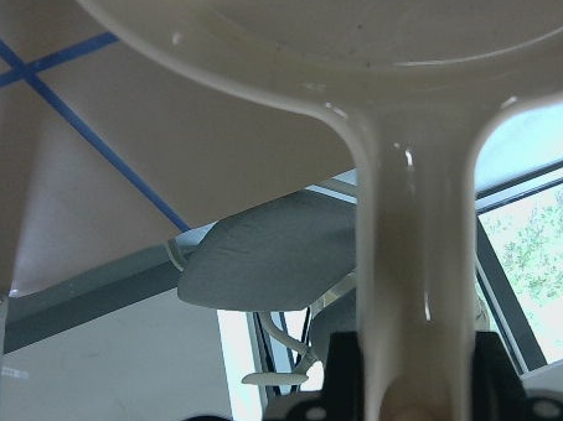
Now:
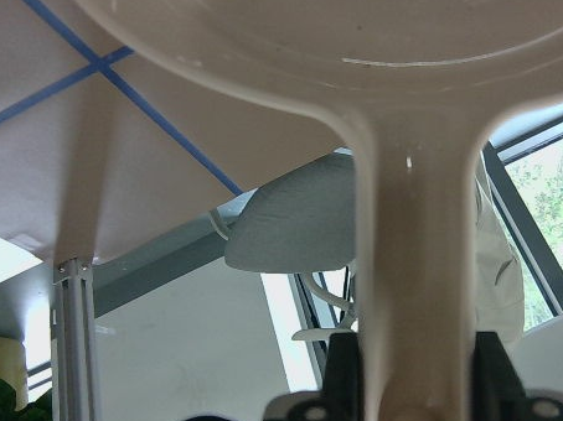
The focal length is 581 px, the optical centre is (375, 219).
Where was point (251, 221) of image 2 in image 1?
[208, 253]
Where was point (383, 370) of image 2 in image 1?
moved
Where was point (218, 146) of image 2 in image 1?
[164, 176]
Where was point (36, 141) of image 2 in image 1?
out of view
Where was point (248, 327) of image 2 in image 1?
[198, 365]
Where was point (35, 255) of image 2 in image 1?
out of view
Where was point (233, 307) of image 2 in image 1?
[184, 342]
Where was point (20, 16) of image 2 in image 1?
out of view
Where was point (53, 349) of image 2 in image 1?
out of view
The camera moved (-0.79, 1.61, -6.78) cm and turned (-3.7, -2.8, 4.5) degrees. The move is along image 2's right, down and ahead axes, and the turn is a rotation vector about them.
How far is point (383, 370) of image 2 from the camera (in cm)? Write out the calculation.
In image 1: it moved, so can't triangulate
Depth by eye: about 15.0 cm
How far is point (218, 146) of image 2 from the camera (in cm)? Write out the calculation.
In image 1: (164, 176)
Lens distortion: small
Without the rotation = (164, 176) rotated by (3.7, 2.8, -4.5) degrees = (190, 155)
Shift in x = 190 - 218 = -28 px
Pixels from centre = 190 - 375 = -185 px
Depth = (focal length * move right - pixels from centre * move ahead) / shift = (581 * (-0.79) - (-185) * (-6.78)) / (-28) = (-458.99 - 1254.3) / (-28) = -1713.29 / (-28) = 61.2 cm
